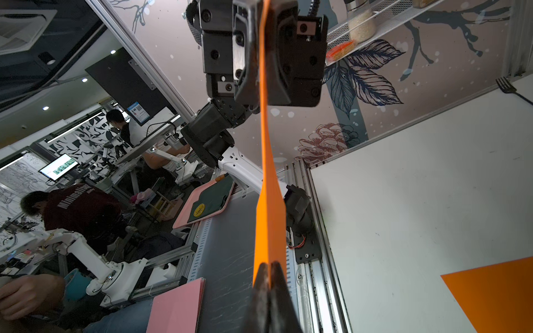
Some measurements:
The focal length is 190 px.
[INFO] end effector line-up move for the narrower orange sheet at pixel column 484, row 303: right: 13.9 inches and down: 9.4 inches
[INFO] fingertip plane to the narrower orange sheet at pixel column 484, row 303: 4.7 inches
